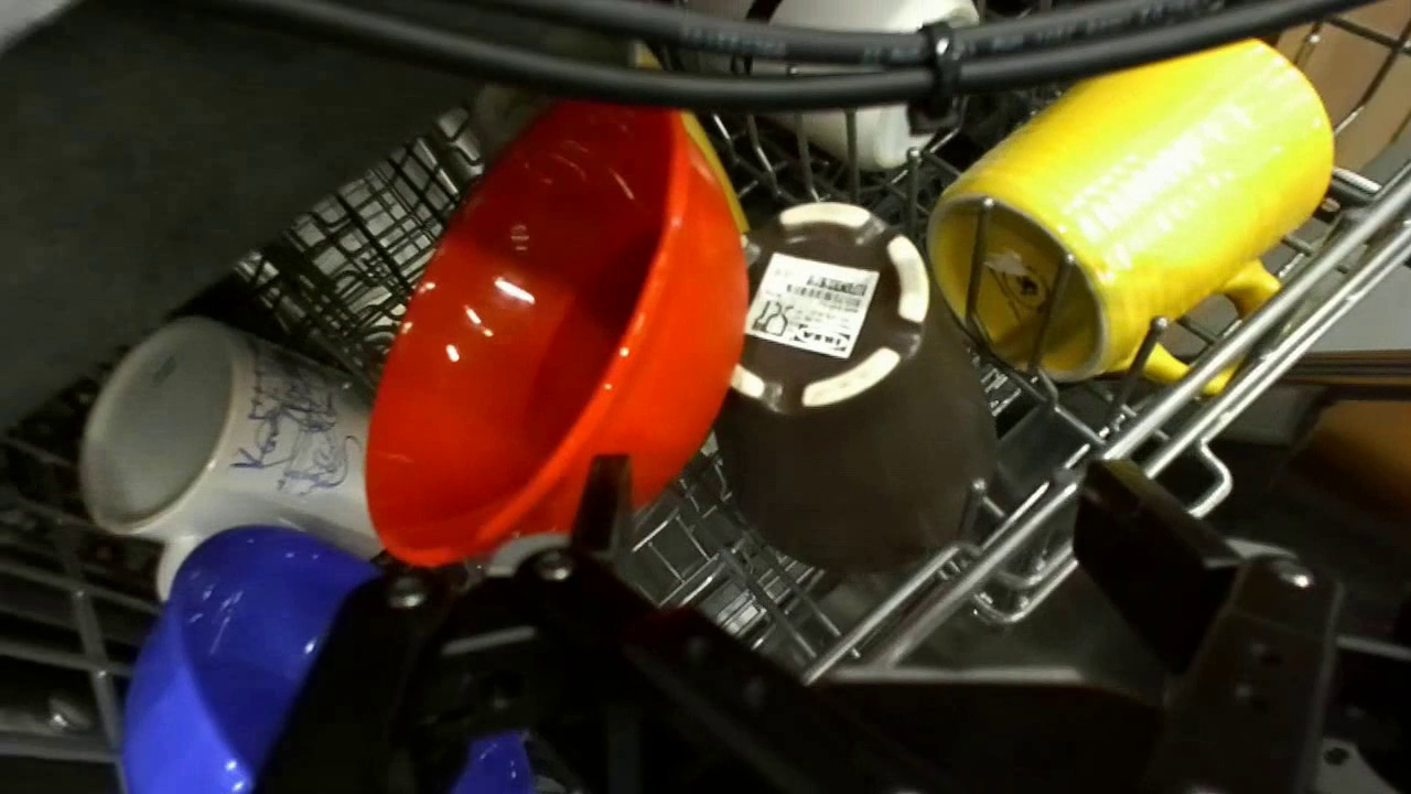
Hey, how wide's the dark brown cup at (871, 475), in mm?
73 mm
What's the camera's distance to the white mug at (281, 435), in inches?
10.8 in
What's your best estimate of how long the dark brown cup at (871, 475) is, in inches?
4.6 in
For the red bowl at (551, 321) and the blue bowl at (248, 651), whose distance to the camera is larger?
the red bowl
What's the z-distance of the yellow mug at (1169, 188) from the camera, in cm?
25.0 cm
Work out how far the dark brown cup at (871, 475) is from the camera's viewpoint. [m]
0.223 m
